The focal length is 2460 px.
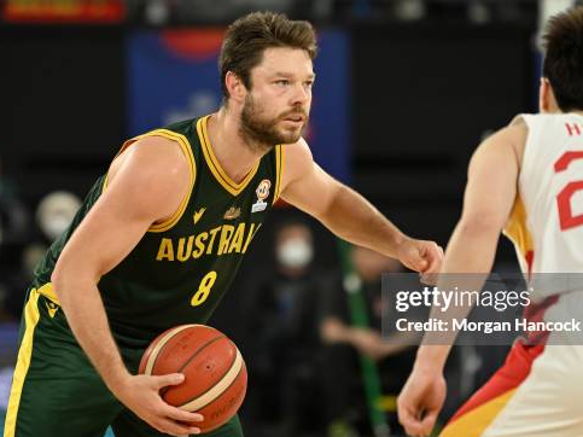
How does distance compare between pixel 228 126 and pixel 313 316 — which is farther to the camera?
pixel 313 316

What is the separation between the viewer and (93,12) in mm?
23432

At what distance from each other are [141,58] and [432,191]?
9.65 ft

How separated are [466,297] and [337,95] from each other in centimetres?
1567

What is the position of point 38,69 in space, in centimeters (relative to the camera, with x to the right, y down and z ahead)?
(-231, -136, 2250)

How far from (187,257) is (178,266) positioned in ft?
0.15

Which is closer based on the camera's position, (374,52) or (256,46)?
(256,46)

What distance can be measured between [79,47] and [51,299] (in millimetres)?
13925

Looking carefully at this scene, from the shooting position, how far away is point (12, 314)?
1985 cm

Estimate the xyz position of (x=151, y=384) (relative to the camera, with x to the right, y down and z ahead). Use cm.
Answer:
(-42, 50, 735)

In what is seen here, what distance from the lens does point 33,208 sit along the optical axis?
866 inches

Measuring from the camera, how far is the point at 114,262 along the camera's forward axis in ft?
25.3

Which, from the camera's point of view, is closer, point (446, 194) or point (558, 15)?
point (558, 15)

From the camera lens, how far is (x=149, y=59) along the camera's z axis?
73.4 ft

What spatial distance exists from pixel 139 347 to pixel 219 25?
45.9 ft

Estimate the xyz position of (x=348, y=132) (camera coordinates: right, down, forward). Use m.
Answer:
(0.52, -0.79, 22.66)

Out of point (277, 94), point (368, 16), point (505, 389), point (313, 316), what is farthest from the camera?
point (368, 16)

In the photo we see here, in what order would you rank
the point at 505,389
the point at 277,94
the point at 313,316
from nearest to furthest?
the point at 505,389 < the point at 277,94 < the point at 313,316

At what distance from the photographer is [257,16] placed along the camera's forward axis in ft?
27.4

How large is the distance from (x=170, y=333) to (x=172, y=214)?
0.44 m

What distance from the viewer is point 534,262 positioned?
23.4ft

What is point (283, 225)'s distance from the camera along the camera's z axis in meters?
22.2

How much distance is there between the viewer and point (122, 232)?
7630mm
